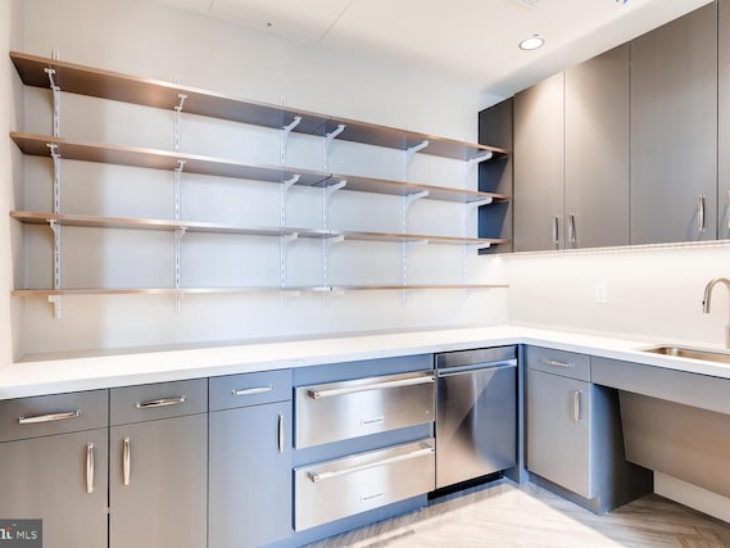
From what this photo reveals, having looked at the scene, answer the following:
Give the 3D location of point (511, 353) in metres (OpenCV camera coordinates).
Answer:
(0.84, 0.46, 2.46)

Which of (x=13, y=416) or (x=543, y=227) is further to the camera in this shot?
(x=543, y=227)

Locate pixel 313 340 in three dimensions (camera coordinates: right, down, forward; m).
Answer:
(-0.28, 0.36, 2.31)

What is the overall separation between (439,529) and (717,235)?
1835 millimetres

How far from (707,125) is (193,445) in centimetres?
256

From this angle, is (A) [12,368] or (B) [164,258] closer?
(A) [12,368]

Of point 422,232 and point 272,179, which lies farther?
point 422,232

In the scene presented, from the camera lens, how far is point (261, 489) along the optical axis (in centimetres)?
175

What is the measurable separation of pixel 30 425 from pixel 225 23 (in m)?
2.05

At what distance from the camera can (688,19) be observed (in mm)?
1978

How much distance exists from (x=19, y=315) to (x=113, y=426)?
741 mm

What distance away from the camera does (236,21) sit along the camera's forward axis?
7.49 feet

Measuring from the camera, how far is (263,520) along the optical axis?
1.76 meters

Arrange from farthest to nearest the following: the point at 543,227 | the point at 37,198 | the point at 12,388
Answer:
the point at 543,227 → the point at 37,198 → the point at 12,388

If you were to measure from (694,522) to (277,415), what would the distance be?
210 centimetres

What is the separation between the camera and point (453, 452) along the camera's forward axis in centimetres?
225

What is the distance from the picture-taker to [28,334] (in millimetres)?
1867

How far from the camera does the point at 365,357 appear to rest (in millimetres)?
1977

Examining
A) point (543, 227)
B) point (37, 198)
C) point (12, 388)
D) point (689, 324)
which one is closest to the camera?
point (12, 388)

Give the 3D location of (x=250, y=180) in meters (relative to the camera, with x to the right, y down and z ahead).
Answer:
(-0.62, -0.51, 2.34)

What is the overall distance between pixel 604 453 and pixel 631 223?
3.85 ft

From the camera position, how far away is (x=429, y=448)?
2.17 m

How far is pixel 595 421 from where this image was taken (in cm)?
214
